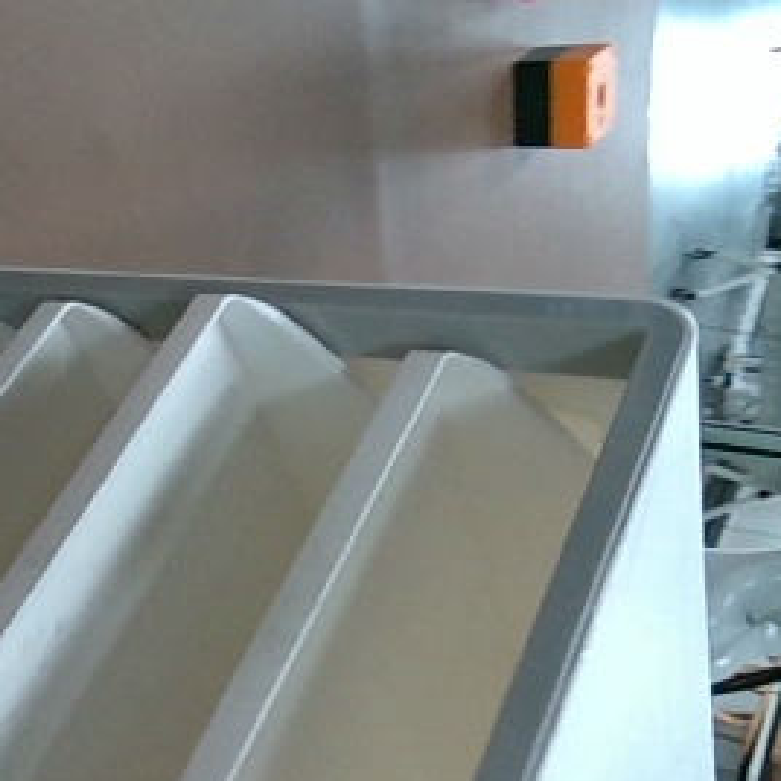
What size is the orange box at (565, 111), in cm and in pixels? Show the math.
Physical span ≈ 7.7 cm
Edges: (565, 48), (565, 147)
Span in pixels = 147 - 48 = 99 px
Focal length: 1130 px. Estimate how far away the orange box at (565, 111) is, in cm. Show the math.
Distance from the camera = focal length × physical span / span in pixels = 1130 × 7.7 / 99 = 87.9 cm
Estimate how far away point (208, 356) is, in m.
0.34
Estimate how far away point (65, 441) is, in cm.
37.4
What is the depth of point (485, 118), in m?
0.90
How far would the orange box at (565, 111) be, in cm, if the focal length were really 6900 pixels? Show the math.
Distance from the camera = focal length × physical span / span in pixels = 6900 × 7.7 / 99 = 536.7 cm
